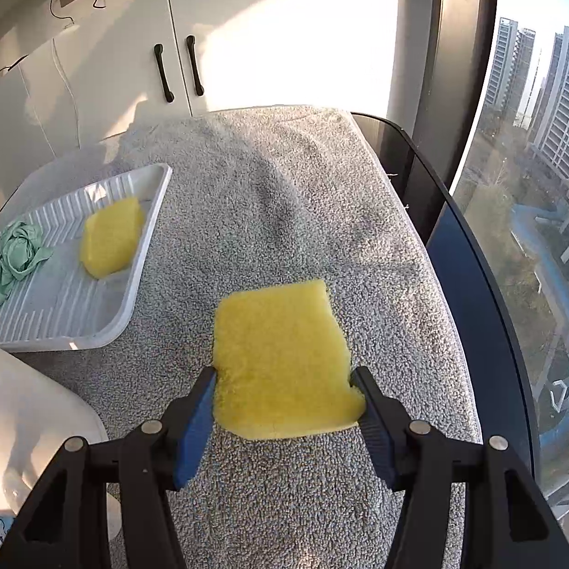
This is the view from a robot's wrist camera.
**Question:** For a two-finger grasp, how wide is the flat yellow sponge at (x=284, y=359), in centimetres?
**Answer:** 5.4 centimetres.

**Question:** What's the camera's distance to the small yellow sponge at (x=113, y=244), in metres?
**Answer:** 0.196 metres.

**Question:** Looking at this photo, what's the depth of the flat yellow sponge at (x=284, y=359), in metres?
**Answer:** 0.109 metres.

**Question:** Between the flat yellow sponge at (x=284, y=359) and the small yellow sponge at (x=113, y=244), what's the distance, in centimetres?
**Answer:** 17.8 centimetres.

